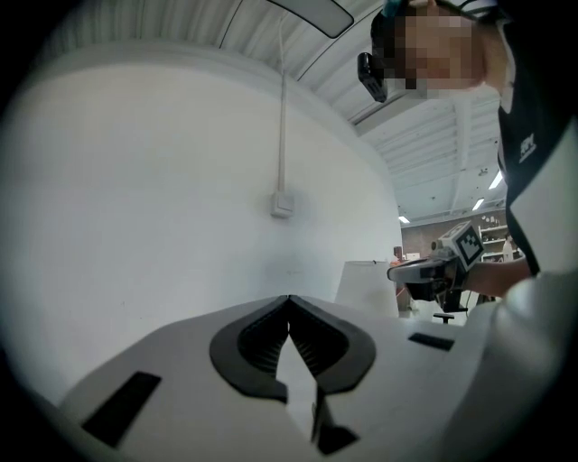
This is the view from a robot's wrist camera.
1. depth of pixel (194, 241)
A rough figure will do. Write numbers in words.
Fifteen inches.
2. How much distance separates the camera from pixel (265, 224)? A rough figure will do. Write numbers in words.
Twenty inches.
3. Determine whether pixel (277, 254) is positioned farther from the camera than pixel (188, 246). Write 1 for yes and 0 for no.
1
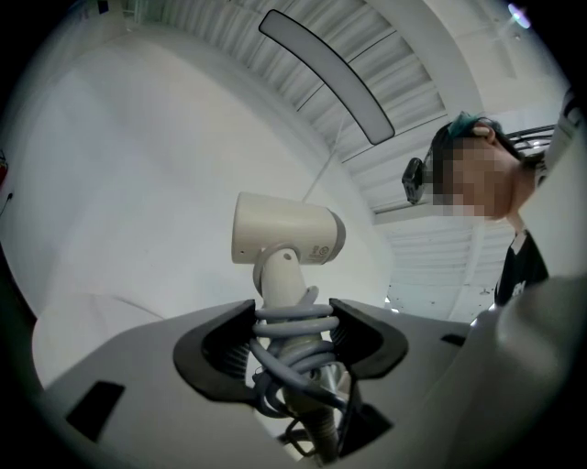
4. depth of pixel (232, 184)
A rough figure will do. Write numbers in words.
Twenty-nine inches.
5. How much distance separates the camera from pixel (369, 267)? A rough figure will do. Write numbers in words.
Fifty-seven inches.
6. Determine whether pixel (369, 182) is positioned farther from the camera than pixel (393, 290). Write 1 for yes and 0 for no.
0
